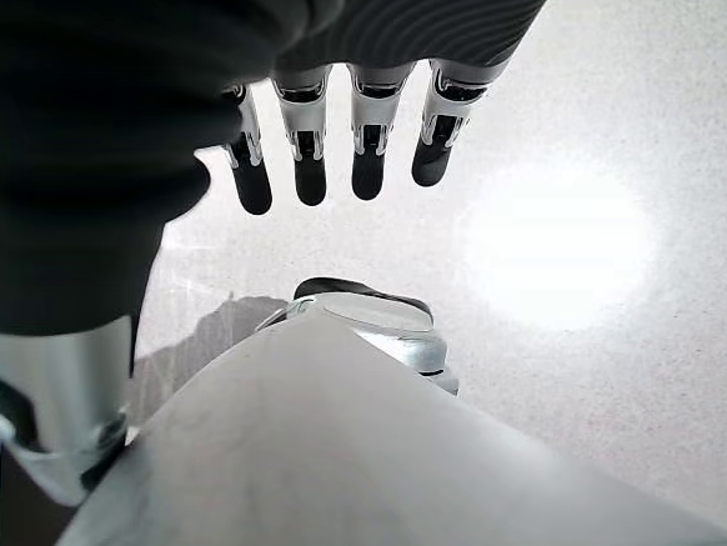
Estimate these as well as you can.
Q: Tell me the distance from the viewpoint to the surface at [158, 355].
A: roughly 0.593 metres
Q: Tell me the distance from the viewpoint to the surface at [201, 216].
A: roughly 0.595 metres
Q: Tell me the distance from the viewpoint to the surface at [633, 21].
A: roughly 0.537 metres
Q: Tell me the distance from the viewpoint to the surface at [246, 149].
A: roughly 0.131 metres
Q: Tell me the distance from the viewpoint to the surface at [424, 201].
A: roughly 0.560 metres
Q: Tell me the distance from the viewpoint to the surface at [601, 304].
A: roughly 0.539 metres
